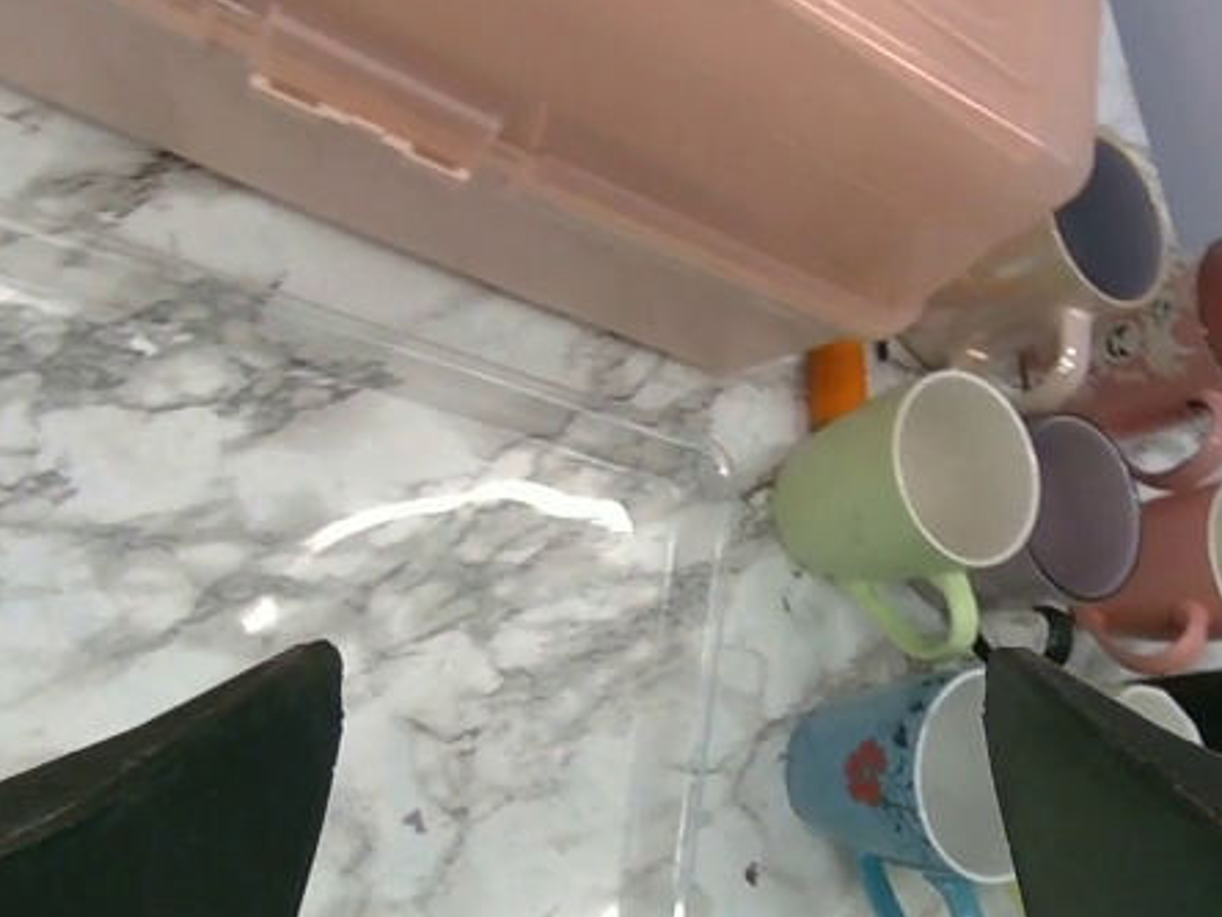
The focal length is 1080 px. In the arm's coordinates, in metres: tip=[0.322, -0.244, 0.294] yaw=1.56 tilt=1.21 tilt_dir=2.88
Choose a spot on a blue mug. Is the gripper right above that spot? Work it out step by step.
Blue mug: pixel (887, 766)
Spot straight below the gripper: (260, 761)
Offset right in the image ≈ 0.209 m
Offset up in the image ≈ -0.001 m
Image right, in the arm's axes = (cos(yaw), sin(yaw)) = (cos(1.56), sin(1.56)) = (0.011, 1.000)
Image up, in the arm's axes = (-sin(yaw), cos(yaw)) = (-1.000, 0.011)
Move = offset right * image right + offset up * image up = 0.209 * (0.011, 1.000) + (-0.001) * (-1.000, 0.011) = (0.003, 0.209) m
New position = tip + move = (0.322, -0.244) + (0.003, 0.209) = (0.325, -0.035) m
Length of the move = sqrt(0.003^2 + 0.209^2) = 0.209 m
Lined up (within 0.02 m)? 0.209 >= 0.02, so no
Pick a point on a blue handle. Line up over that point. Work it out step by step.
Blue handle: pixel (956, 890)
Spot straight below the gripper: (260, 761)
Offset right in the image ≈ 0.244 m
Offset up in the image ≈ -0.047 m
Image right, in the arm's axes = (cos(yaw), sin(yaw)) = (cos(1.56), sin(1.56)) = (0.011, 1.000)
Image up, in the arm's axes = (-sin(yaw), cos(yaw)) = (-1.000, 0.011)
Move = offset right * image right + offset up * image up = 0.244 * (0.011, 1.000) + (-0.047) * (-1.000, 0.011) = (0.050, 0.243) m
New position = tip + move = (0.322, -0.244) + (0.050, 0.243) = (0.372, -0.001) m
Length of the move = sqrt(0.050^2 + 0.243^2) = 0.248 m
Already lined up (within 0.02 m)? 0.248 >= 0.02, so no
